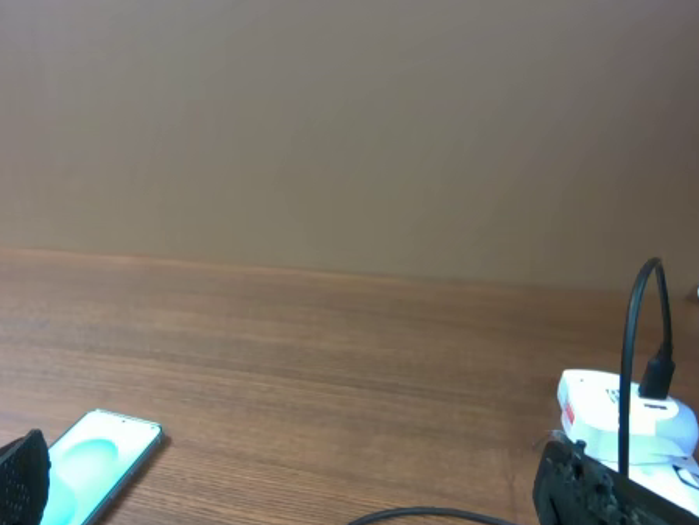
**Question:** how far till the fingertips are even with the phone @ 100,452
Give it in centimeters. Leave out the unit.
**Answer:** 19.7

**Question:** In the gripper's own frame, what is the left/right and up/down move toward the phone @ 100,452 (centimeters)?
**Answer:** left 13.7; down 18.5

